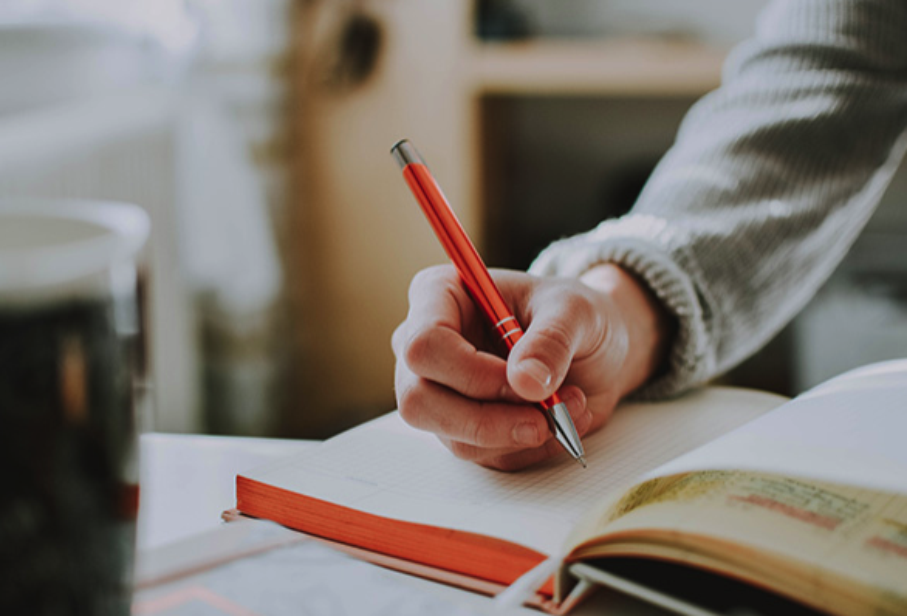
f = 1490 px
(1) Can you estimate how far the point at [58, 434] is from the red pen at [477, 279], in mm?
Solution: 222
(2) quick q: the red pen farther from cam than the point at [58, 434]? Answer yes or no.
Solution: Yes
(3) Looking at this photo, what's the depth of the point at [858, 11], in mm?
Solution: 681
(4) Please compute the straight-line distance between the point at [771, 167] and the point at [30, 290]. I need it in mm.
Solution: 416
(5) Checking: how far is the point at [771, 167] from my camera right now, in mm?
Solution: 658
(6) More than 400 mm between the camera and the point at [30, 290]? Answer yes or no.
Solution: No
